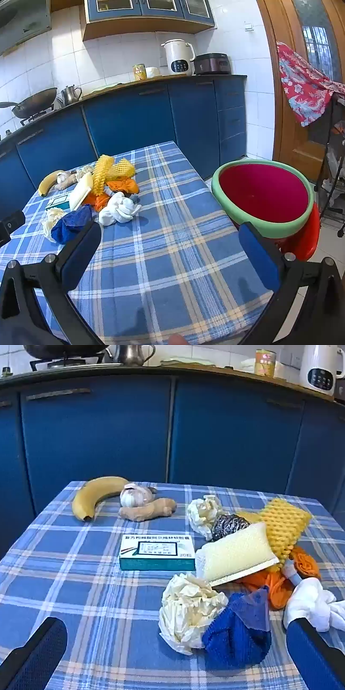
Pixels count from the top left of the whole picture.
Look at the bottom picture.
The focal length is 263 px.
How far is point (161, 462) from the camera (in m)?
0.696
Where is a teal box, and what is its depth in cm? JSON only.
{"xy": [157, 553], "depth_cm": 30.9}
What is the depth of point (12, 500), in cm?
59.0
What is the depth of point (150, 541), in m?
0.329
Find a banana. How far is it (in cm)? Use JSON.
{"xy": [93, 497], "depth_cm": 41.6}
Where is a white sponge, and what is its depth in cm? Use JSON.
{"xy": [237, 554], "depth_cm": 27.3}
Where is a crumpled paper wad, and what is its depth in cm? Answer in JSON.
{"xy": [186, 615], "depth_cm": 20.9}
